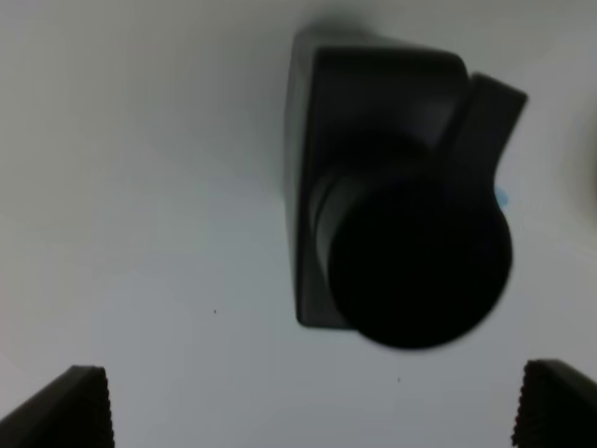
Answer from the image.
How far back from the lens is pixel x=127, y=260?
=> 260 mm
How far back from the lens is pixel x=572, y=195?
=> 262 mm
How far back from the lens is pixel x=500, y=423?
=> 290 mm
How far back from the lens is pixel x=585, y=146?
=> 256 mm
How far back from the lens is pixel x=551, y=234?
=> 266 mm
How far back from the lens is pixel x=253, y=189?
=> 254 mm
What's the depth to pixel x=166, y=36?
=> 237 mm
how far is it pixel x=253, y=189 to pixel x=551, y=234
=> 125 mm
